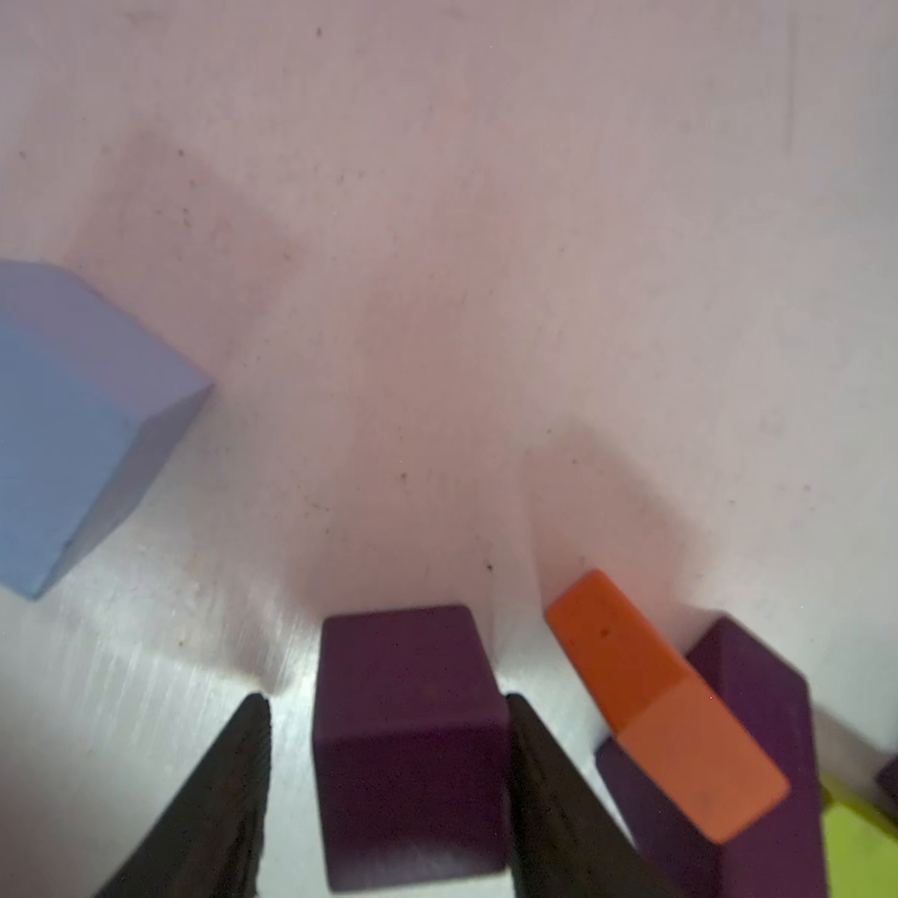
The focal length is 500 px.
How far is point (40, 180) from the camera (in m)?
0.079
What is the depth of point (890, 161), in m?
0.086
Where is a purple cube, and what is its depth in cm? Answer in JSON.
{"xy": [408, 747], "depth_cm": 7.5}
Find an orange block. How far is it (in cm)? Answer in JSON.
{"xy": [663, 700], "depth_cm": 7.4}
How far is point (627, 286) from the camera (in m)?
0.088
